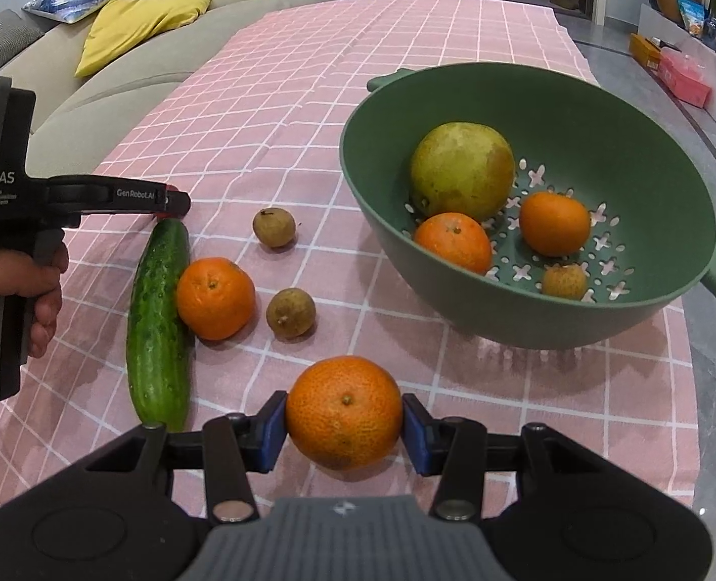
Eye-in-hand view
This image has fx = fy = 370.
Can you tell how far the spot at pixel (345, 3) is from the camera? about 27.4 in
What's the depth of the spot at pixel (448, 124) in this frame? about 8.2 in
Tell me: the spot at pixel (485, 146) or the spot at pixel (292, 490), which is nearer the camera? the spot at pixel (292, 490)
